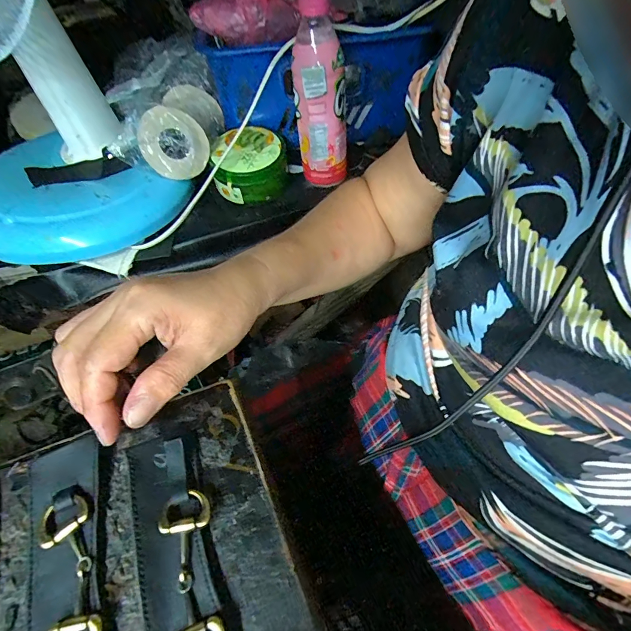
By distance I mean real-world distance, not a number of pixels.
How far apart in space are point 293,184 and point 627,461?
1.533 ft

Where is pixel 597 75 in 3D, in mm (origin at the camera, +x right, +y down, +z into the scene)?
(121, -103, 160)

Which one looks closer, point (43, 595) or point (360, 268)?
point (43, 595)

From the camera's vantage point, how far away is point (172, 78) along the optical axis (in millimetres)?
517

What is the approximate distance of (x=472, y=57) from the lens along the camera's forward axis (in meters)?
0.21

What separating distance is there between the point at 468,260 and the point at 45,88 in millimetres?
540

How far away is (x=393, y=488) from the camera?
0.30 m

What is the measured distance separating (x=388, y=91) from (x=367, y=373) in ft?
1.27

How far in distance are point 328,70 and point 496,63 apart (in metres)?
0.27

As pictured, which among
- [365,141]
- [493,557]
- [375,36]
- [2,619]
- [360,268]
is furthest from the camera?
[365,141]

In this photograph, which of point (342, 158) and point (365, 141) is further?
point (365, 141)

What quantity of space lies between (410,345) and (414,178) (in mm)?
132

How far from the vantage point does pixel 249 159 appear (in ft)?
1.60

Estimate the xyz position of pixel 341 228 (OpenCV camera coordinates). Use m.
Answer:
(0.023, -0.076, 0.326)

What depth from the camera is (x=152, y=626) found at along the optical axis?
0.17m

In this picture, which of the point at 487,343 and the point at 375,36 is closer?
the point at 487,343

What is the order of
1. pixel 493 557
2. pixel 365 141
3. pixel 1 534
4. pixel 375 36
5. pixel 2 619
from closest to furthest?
pixel 2 619 < pixel 1 534 < pixel 493 557 < pixel 375 36 < pixel 365 141

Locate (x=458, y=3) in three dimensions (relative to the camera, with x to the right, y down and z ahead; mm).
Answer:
(176, -382, 456)

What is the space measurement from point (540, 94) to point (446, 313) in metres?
0.12

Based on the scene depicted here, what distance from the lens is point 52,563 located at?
7.32 inches

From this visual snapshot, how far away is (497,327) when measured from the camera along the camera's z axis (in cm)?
21.4

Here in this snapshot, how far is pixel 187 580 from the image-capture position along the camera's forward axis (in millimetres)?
176

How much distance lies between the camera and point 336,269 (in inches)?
12.80
